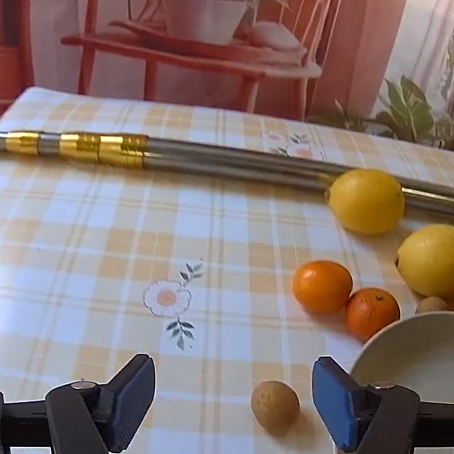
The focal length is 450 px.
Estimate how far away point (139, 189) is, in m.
0.367
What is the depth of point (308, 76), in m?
0.739
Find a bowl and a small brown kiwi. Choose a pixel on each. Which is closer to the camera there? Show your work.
Bowl: at (442, 355), depth ≈ 27.7 cm
Small brown kiwi: at (274, 403), depth ≈ 23.1 cm
Compare the depths: 23.1 < 27.7
Closer: small brown kiwi
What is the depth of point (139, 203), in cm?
35.4
